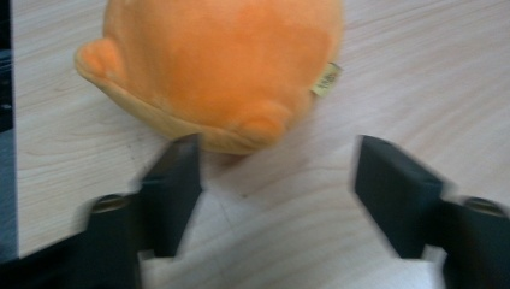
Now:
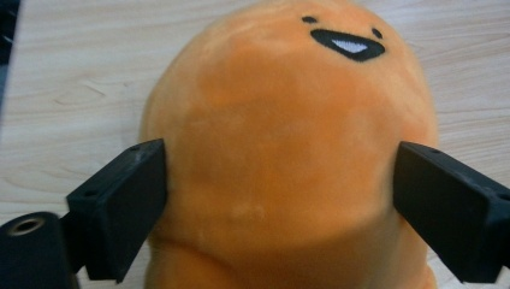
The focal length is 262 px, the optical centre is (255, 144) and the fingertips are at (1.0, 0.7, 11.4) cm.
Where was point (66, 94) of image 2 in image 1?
[64, 82]
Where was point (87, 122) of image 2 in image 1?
[84, 97]
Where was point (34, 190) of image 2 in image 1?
[52, 155]
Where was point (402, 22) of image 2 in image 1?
out of view
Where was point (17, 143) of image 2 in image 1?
[32, 126]
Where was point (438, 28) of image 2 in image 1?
out of view
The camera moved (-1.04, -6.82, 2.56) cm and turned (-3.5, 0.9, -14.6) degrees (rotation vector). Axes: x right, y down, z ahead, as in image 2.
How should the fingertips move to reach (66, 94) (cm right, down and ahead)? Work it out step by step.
In image 1: (64, 82)
Lens distortion: small
With the camera's turn undone = (64, 82) rotated by (3.5, -0.9, 14.6) degrees = (78, 16)
Parallax in y = 16 - 94 = -78 px
Pixels from centre = 16 - 144 = -128 px
Depth = (focal length × move down - pixels from centre × move ahead) / parallax = (262 × (-6.82) - (-128) × 2.56) / (-78) = (-1786.84 - (-327.68)) / (-78) = -1459.16 / (-78) = 18.7 cm
Right of the camera = (x - centre x) × depth / focal length = (66 - 255) × 18.7 / 262 = -13.5 cm
Down from the camera = (y - centre y) × depth / focal length = (94 - 144) × 18.7 / 262 = -3.6 cm
From the fingertips = (right, down, depth) - fingertips = (-13.5, -3.6, 18.7) - (1.0, 0.7, 11.4) = (-14.5, -4.3, 7.3) cm
Would closing now pinch that exact spot? no
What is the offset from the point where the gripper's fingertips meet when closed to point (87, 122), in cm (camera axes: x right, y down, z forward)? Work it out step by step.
In image 1: (84, 97)
Lens distortion: small
With the camera's turn undone = (84, 97) rotated by (3.5, -0.9, 14.6) degrees = (95, 36)
Parallax in y = 36 - 122 = -86 px
Pixels from centre = 36 - 144 = -108 px
Depth = (focal length × move down - pixels from centre × move ahead) / parallax = (262 × (-6.82) - (-108) × 2.56) / (-86) = (-1786.84 - (-276.48)) / (-86) = -1510.36 / (-86) = 17.6 cm
Right of the camera = (x - centre x) × depth / focal length = (87 - 255) × 17.6 / 262 = -11.3 cm
Down from the camera = (y - centre y) × depth / focal length = (122 - 144) × 17.6 / 262 = -1.5 cm
From the fingertips = (right, down, depth) - fingertips = (-11.3, -1.5, 17.6) - (1.0, 0.7, 11.4) = (-12.3, -2.2, 6.2) cm
Would closing now pinch that exact spot? no
